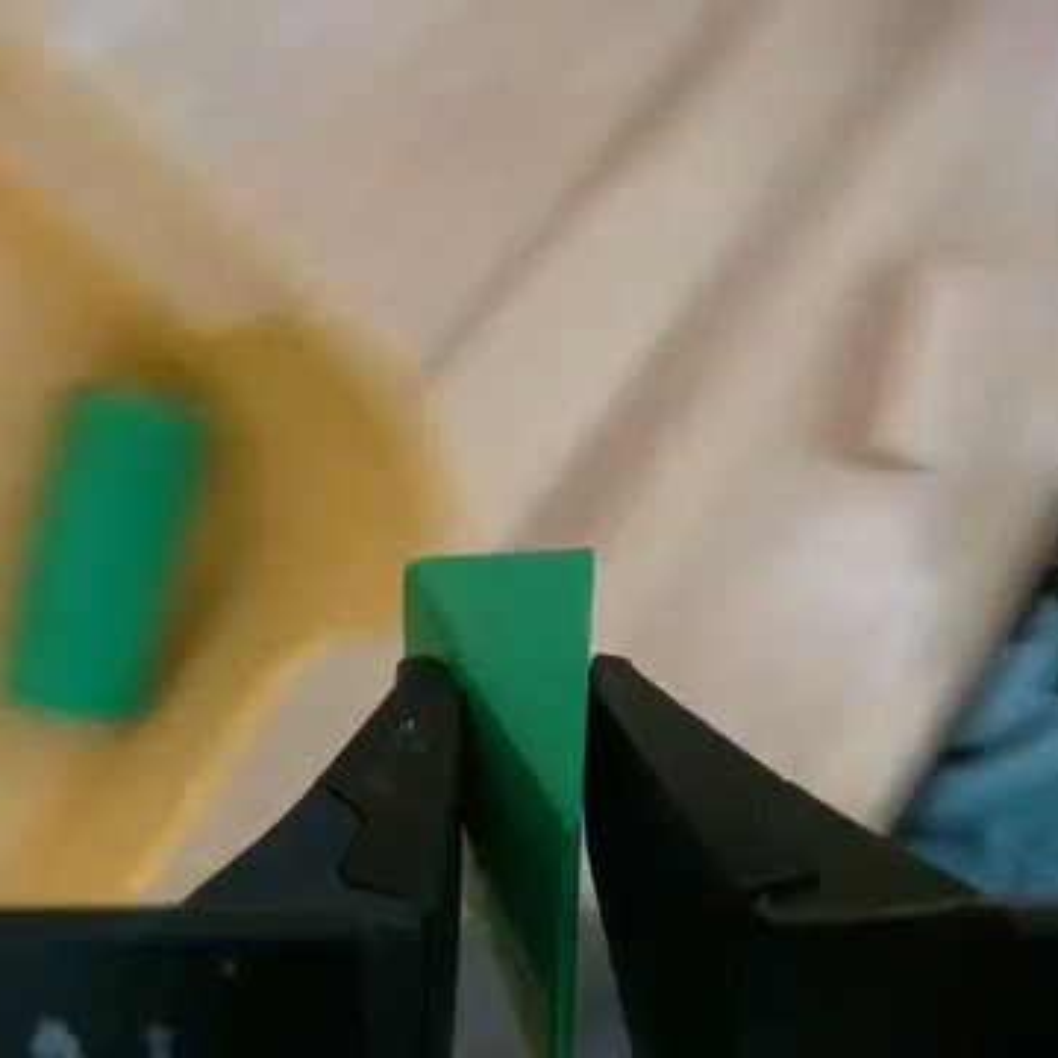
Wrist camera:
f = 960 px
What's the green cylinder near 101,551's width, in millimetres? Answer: Around 28 mm.
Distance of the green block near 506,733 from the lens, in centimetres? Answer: Around 8.9 cm.
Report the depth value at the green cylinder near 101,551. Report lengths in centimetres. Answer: Around 17.7 cm.
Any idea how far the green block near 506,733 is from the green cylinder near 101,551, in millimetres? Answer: Around 112 mm.
